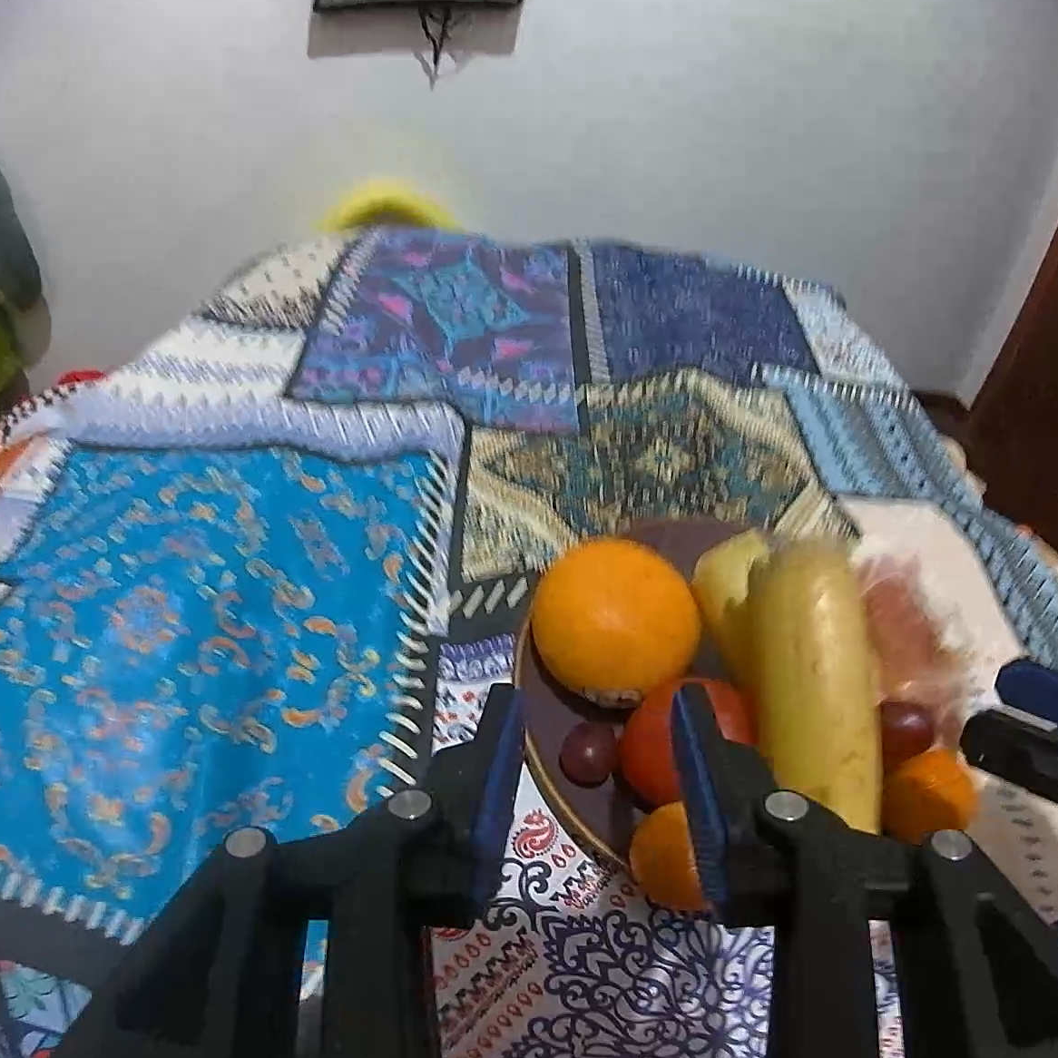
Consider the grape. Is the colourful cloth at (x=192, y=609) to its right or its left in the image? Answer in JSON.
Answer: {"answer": "left"}
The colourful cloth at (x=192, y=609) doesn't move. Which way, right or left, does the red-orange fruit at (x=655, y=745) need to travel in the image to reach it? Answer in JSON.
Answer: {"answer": "left"}
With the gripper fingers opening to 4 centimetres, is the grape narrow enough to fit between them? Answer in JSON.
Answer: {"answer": true}
